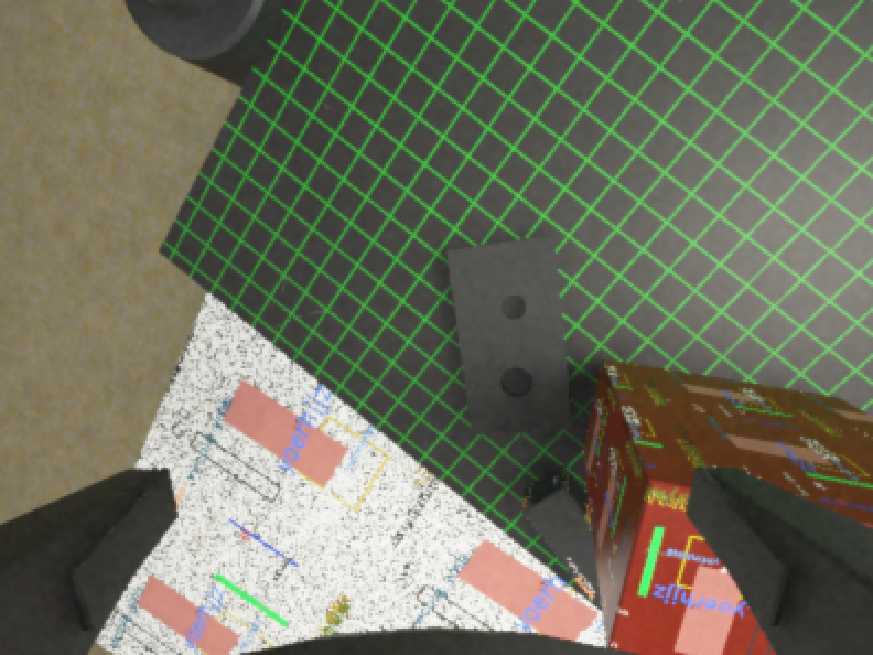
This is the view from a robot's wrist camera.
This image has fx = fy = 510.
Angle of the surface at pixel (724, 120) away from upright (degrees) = 90 deg
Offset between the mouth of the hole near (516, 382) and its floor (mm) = 8 mm
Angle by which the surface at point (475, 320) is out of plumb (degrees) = 90 deg
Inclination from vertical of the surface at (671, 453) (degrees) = 0 deg
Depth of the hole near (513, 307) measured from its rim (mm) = 7 mm
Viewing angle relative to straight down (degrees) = 16 deg
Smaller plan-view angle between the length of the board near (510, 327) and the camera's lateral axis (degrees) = 81 deg
